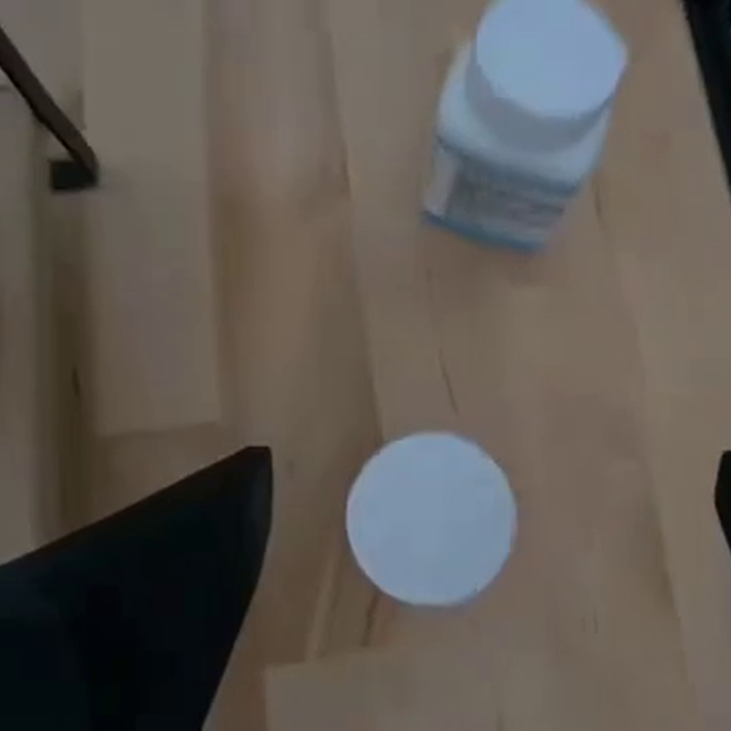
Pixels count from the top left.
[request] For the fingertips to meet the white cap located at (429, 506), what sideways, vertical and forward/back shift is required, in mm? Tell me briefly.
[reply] Go 15 millimetres left, 21 millimetres down and 29 millimetres forward.
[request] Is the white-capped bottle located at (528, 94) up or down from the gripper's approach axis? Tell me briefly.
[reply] It's up in the gripper's frame.
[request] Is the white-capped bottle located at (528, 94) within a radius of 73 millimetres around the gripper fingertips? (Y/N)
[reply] N
